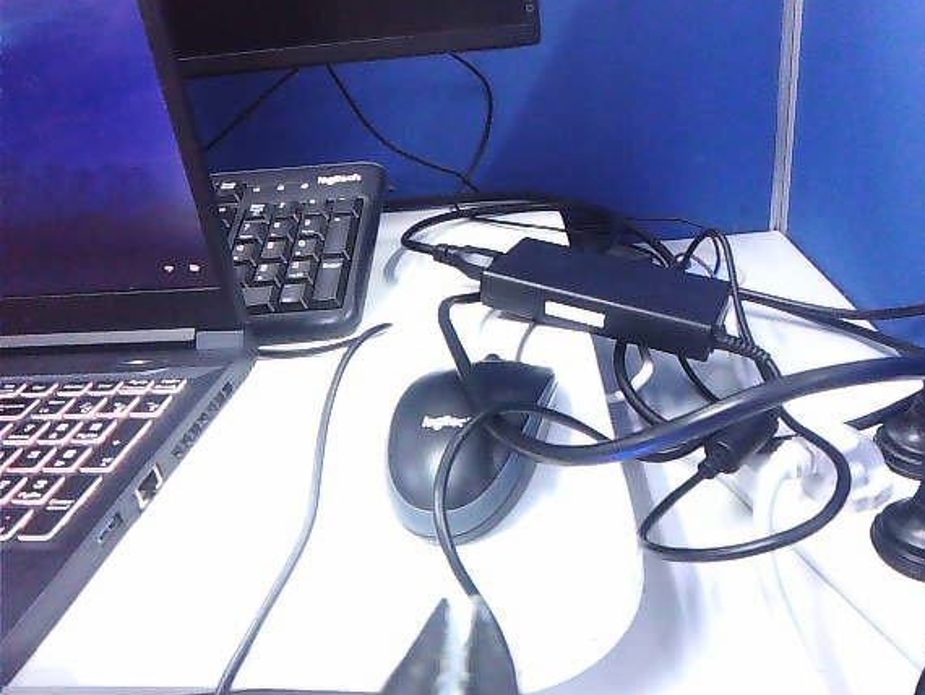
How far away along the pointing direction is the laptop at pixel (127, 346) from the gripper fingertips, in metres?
0.238 m

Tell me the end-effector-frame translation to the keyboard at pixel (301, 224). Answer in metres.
left by 0.142 m, down by 0.111 m and forward by 0.362 m

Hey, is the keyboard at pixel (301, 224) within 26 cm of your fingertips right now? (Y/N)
N

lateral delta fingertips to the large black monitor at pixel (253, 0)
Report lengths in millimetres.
left by 162 mm

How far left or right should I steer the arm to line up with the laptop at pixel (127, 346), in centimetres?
left by 19.3 cm

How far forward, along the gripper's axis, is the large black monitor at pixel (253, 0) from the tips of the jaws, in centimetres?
40.7 cm

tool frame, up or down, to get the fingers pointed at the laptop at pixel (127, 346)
down

